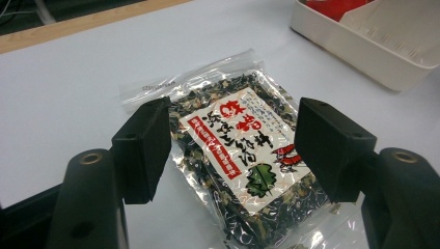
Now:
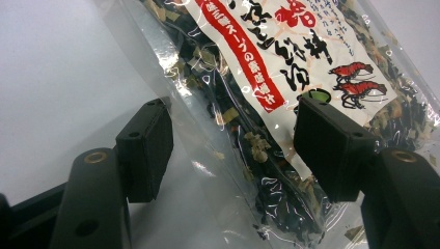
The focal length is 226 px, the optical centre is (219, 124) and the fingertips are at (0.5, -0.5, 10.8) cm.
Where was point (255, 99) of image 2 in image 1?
[224, 173]
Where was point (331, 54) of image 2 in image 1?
[272, 142]
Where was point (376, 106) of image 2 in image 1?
[306, 169]
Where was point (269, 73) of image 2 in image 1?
[231, 158]
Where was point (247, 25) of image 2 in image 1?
[219, 134]
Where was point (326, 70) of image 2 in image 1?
[268, 152]
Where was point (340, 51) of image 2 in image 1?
[279, 139]
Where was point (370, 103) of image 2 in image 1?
[303, 167]
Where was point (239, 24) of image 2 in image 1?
[214, 135]
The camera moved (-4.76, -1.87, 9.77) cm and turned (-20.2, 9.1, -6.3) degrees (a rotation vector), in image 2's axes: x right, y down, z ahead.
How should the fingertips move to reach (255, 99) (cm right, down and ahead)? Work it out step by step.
Match in image 1: (224, 173)
Lens distortion: small
Corrected for the turn = (224, 173) rotated by (20.2, -9.1, 6.3) degrees = (187, 91)
Shift in x = 187 - 255 = -68 px
Pixels from centre = 187 - 219 = -32 px
Depth = (focal length · move right - pixels from centre · move ahead) / shift = (226 · (-4.76) - (-32) · 9.77) / (-68) = (-1075.76 - (-312.64)) / (-68) = -763.12 / (-68) = 11.2 cm
Right of the camera = (x - centre x) · depth / focal length = (255 - 219) · 11.2 / 226 = 1.8 cm
Down from the camera = (y - centre y) · depth / focal length = (99 - 124) · 11.2 / 226 = -1.2 cm
Offset = (right, down, depth) - fingertips = (1.8, -1.2, 11.2) - (0.5, -0.5, 10.8) = (1.3, -0.7, 0.4) cm
Would the fingertips close on that exact spot? maybe
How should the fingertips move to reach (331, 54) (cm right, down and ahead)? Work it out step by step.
Match in image 1: (272, 142)
Lens distortion: small
Corrected for the turn = (272, 142) rotated by (20.2, -9.1, 6.3) degrees = (238, 65)
Shift in x = 238 - 331 = -93 px
Pixels from centre = 238 - 219 = 19 px
Depth = (focal length · move right - pixels from centre · move ahead) / shift = (226 · (-4.76) - 19 · 9.77) / (-93) = (-1075.76 - 185.63) / (-93) = -1261.39 / (-93) = 13.6 cm
Right of the camera = (x - centre x) · depth / focal length = (331 - 219) · 13.6 / 226 = 6.7 cm
Down from the camera = (y - centre y) · depth / focal length = (54 - 124) · 13.6 / 226 = -4.2 cm
Offset = (right, down, depth) - fingertips = (6.7, -4.2, 13.6) - (0.5, -0.5, 10.8) = (6.2, -3.7, 2.8) cm
Would the fingertips close on that exact spot? no
